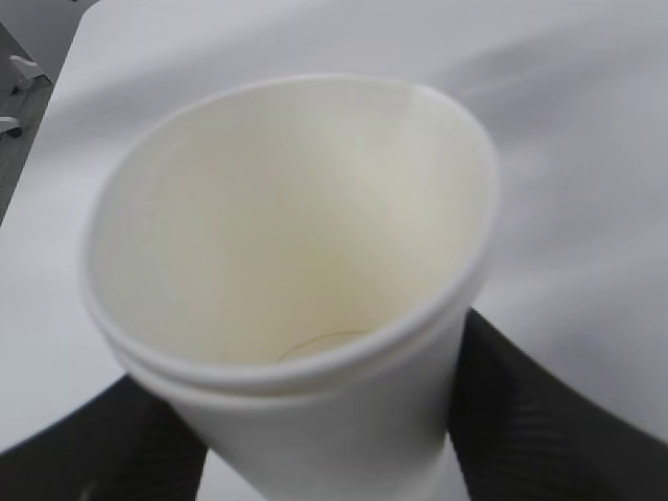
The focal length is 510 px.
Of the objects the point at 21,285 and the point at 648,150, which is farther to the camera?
the point at 21,285

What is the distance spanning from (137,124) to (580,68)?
316 millimetres

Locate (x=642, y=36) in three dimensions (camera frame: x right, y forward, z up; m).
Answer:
(0.178, 0.300, 0.114)

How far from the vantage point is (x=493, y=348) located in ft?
0.317

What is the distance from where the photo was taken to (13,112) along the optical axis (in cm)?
255.9

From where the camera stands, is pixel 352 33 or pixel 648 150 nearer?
pixel 648 150

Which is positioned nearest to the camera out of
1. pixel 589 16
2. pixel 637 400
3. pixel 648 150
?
pixel 637 400

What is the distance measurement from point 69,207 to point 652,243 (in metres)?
0.349

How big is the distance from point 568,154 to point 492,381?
0.649 ft

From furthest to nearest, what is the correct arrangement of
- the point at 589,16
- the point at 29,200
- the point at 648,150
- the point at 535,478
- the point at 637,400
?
the point at 29,200, the point at 589,16, the point at 648,150, the point at 637,400, the point at 535,478

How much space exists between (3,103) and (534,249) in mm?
3100

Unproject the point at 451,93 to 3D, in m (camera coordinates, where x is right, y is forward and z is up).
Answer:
(0.071, 0.319, 0.086)

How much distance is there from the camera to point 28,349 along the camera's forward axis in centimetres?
28.3

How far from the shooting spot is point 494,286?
0.737 ft

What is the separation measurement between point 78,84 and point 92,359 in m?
0.317

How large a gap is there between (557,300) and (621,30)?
194 mm

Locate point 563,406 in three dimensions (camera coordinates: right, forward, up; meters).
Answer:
(0.034, 0.079, -0.027)

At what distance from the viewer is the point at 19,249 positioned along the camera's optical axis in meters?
0.344

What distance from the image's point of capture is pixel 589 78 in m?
0.291

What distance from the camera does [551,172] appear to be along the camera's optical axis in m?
0.256

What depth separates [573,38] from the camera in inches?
12.51

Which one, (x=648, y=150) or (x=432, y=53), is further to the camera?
(x=432, y=53)

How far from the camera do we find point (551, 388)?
8.3 cm
